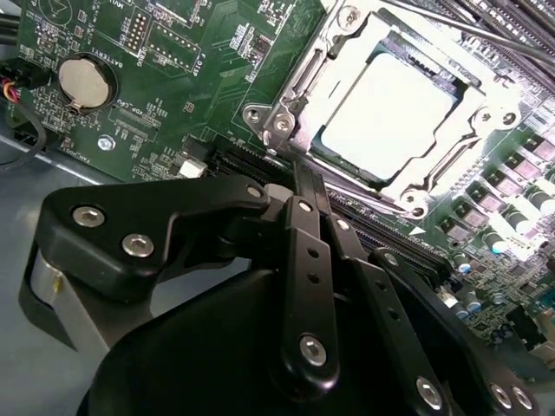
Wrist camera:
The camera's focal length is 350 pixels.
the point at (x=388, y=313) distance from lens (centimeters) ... 8.7
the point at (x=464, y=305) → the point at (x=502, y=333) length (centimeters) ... 4.4
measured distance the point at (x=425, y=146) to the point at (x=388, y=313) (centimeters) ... 8.9
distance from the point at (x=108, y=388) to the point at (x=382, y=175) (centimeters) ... 13.3
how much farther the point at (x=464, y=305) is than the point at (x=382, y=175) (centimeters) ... 4.5
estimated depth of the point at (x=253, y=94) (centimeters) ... 14.5
